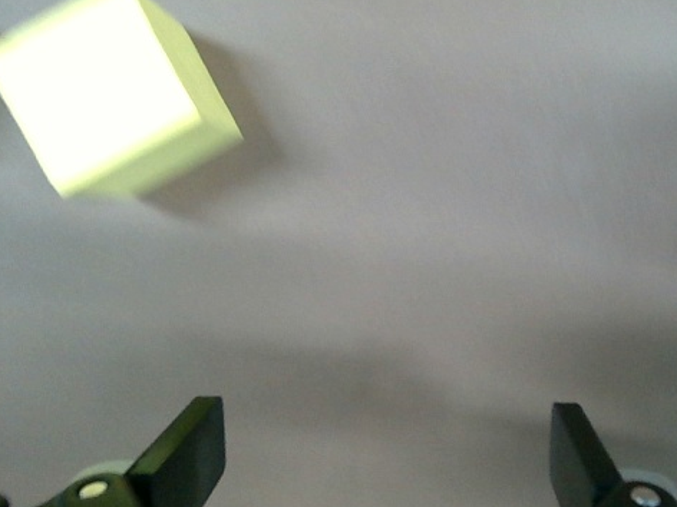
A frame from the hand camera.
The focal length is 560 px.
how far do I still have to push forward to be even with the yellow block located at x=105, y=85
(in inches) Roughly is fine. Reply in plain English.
Looks like 2 inches.
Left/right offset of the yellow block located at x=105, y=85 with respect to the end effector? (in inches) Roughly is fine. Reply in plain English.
4 inches to the left or so.
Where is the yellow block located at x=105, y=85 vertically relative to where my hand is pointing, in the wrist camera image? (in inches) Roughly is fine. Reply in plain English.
Looks like 4 inches up.
